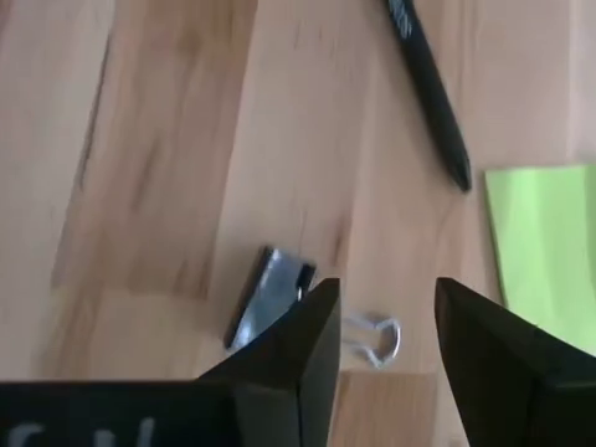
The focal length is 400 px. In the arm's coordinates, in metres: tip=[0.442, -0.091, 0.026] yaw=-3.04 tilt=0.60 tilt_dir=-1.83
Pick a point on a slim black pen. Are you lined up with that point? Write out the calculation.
Slim black pen: pixel (427, 87)
Spot straight below the gripper: (366, 294)
Gap right in the picture ≈ 0.022 m
Gap up in the picture ≈ 0.076 m
Picture right, in the arm's axes = (cos(yaw), sin(yaw)) = (cos(-3.04), sin(-3.04)) = (-0.995, -0.101)
Picture up, in the arm's axes = (-sin(yaw), cos(yaw)) = (0.101, -0.995)
Move = gap right · picture right + gap up · picture up = 0.022 · (-0.995, -0.101) + 0.076 · (0.101, -0.995) = (-0.014, -0.078) m
Goal = tip + move = (0.442, -0.091) + (-0.014, -0.078) = (0.428, -0.169) m
Length of the move = √((-0.014)² + (-0.078)²) = 0.079 m
Lined up (within 0.02 m)? 0.079 ≥ 0.02, so no
